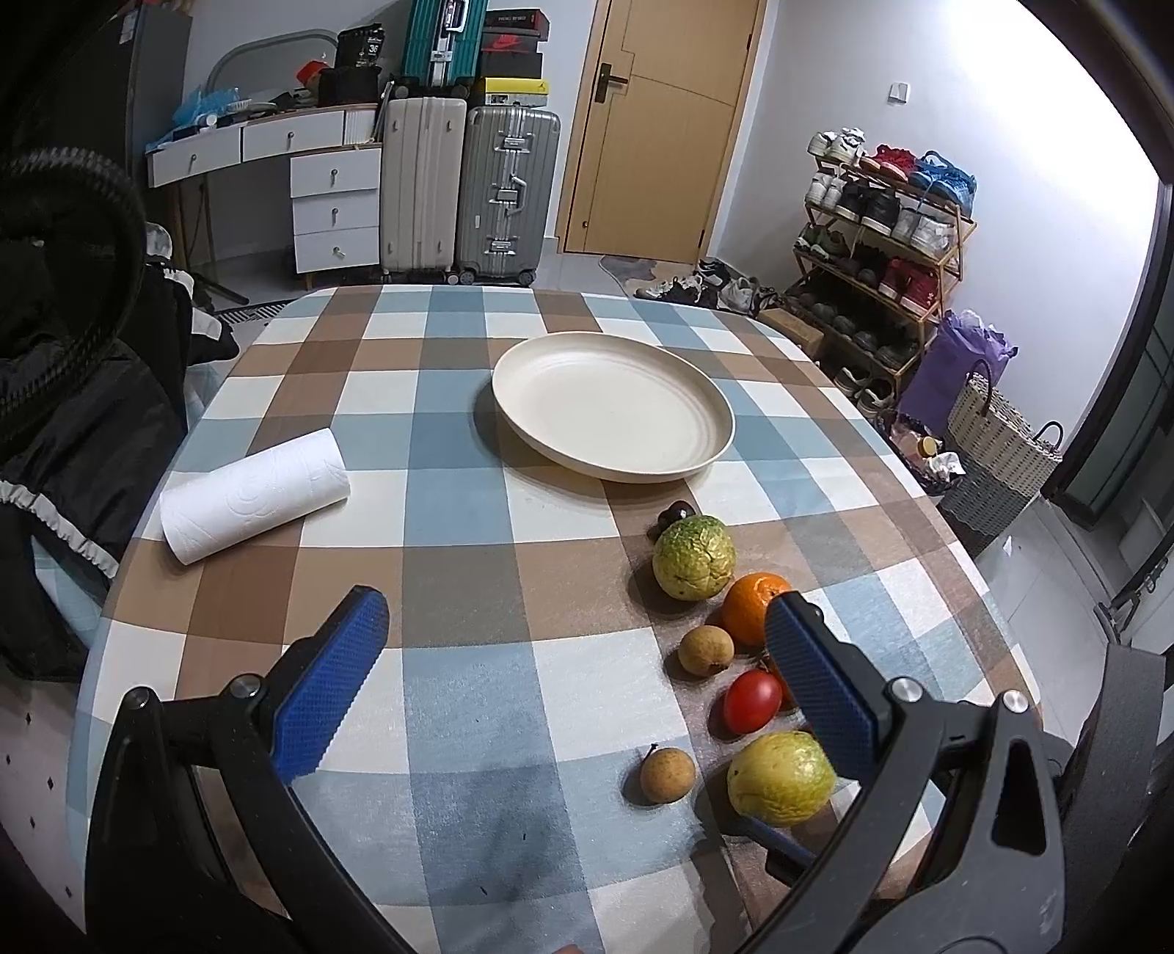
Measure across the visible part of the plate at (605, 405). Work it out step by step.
Real size ≈ 22.0 cm
Edges: (492, 384), (733, 432)
Size in the image = sqrt((733 - 492)^2 + (432 - 384)^2) = 246 px
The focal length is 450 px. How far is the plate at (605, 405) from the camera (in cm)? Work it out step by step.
Depth = focal length * real size / size in the image = 450 * 22.0 / 246 = 40.2 cm
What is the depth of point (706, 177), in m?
2.255
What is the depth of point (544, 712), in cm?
21.2
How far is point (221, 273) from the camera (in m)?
1.616
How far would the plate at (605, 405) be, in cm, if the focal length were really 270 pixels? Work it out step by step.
Depth = focal length * real size / size in the image = 270 * 22.0 / 246 = 24.1 cm
